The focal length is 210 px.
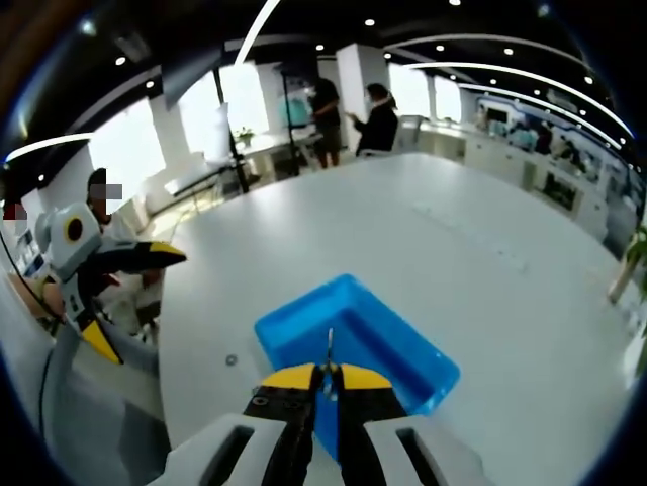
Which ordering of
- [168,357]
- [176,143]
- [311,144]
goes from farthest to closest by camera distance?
1. [176,143]
2. [311,144]
3. [168,357]

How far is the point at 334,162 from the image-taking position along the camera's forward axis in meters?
2.40

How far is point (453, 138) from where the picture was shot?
2384 mm

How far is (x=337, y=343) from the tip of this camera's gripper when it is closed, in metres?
0.11

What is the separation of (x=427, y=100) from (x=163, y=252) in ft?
19.30

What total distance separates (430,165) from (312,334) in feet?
2.76

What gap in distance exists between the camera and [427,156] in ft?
2.97

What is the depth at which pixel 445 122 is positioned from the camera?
11.698 feet

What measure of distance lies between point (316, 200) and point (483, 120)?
4.88 meters

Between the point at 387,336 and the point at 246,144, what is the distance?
3.10 meters

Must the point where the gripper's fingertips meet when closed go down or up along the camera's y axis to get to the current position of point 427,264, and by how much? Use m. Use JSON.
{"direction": "up", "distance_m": 0.054}

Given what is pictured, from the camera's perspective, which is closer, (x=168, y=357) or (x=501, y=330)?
(x=501, y=330)

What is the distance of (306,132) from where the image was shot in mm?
2035

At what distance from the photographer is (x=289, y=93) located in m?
1.45

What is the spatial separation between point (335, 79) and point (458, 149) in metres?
2.77

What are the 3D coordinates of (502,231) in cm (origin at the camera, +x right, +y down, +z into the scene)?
(40.6, -6.5, 36.6)

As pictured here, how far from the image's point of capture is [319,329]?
0.25 metres

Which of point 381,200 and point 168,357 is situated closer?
point 168,357

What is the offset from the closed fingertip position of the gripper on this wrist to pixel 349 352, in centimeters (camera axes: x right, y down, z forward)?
(2.2, 4.2, 9.8)

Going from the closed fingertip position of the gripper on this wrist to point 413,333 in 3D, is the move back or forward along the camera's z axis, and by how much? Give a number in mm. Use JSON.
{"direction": "forward", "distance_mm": 51}

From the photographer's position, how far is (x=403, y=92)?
3.45 metres

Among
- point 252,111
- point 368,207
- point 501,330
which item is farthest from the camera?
point 252,111

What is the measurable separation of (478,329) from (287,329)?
0.24m

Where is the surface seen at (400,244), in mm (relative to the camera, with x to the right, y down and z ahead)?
(135, -28, 369)

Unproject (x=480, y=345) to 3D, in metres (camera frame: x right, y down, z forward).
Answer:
(0.189, 0.105, 0.197)

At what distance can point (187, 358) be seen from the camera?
22.7cm
